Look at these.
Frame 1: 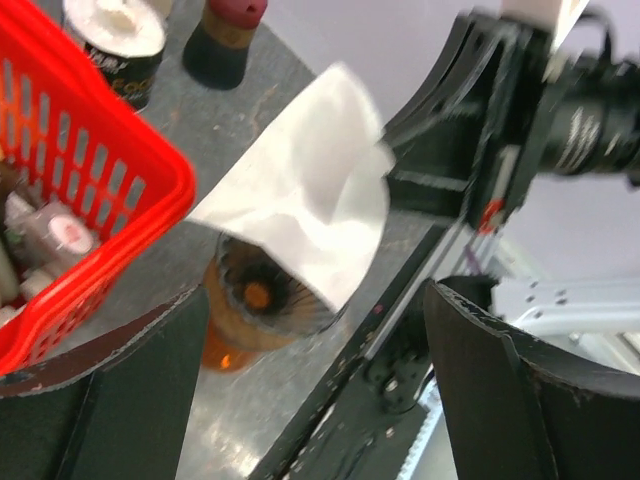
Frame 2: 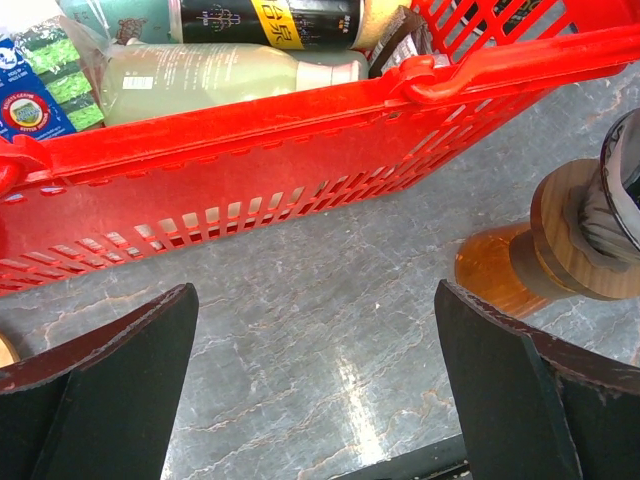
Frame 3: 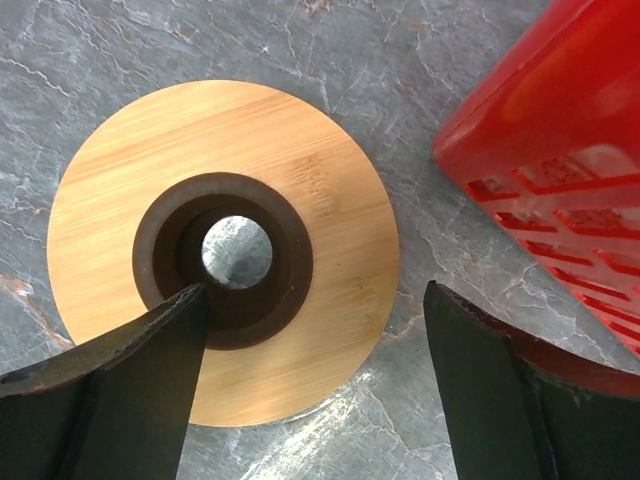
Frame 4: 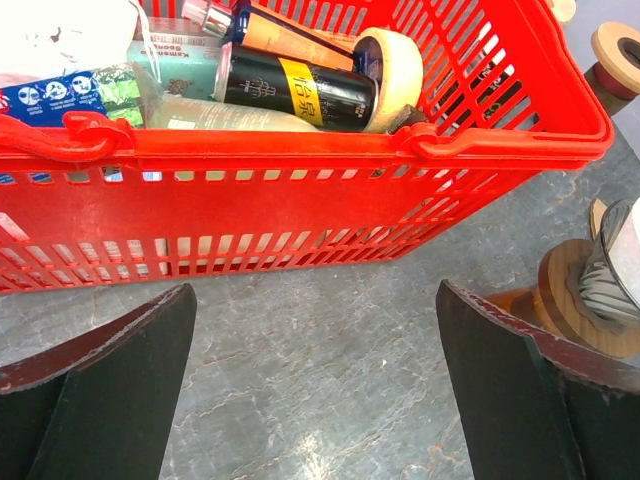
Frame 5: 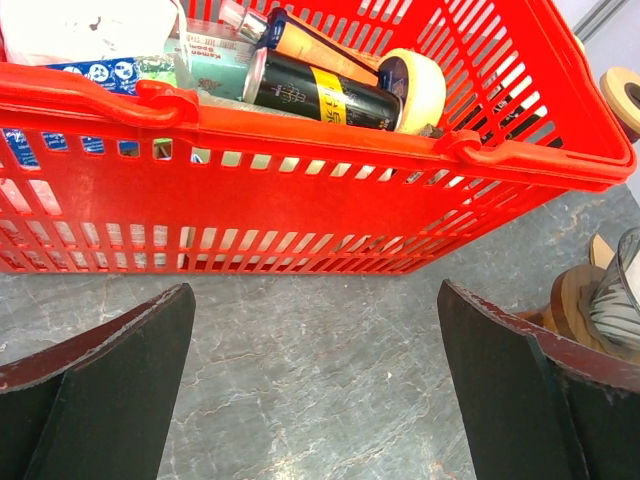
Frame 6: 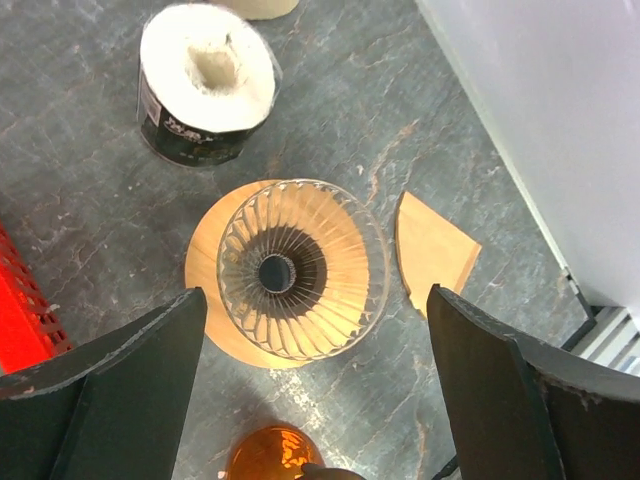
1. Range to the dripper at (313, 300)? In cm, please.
about 28.0 cm
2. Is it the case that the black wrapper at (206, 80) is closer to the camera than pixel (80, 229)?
yes
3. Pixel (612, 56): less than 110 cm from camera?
yes
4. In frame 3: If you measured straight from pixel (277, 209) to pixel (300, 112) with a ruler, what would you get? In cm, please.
about 3.4 cm
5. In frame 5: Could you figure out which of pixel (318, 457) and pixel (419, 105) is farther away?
pixel (419, 105)
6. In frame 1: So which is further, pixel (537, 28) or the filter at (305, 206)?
the filter at (305, 206)
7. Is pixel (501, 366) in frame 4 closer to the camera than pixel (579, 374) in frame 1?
no
